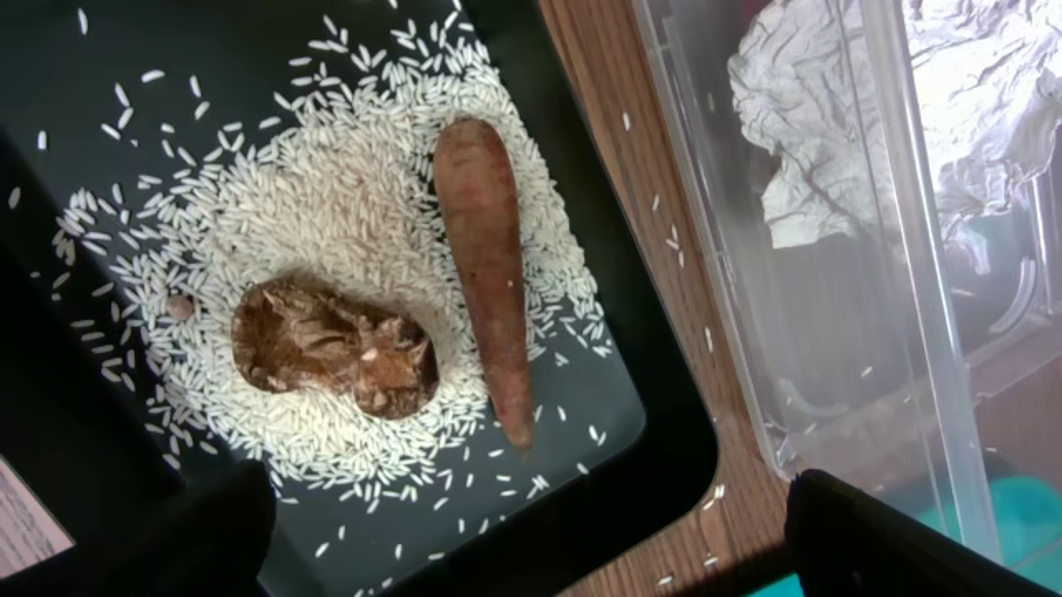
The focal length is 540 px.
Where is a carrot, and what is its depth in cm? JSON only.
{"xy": [473, 171], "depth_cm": 17.3}
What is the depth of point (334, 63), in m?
0.179
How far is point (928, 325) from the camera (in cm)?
24.5
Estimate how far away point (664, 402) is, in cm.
21.6
